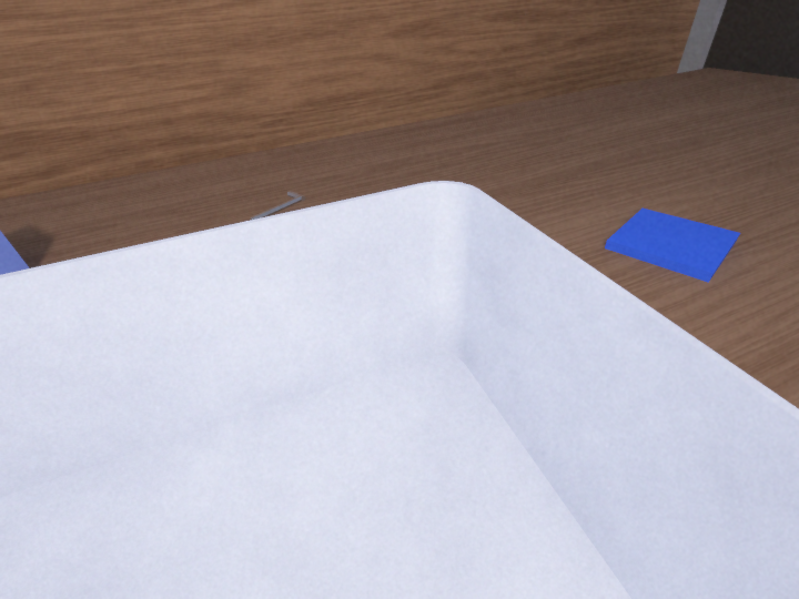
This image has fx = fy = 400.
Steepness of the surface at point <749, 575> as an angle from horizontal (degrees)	90
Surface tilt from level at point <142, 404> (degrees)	90
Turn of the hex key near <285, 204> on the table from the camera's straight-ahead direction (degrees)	44
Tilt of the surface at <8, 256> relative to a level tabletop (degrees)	90
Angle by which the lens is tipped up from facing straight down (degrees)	52
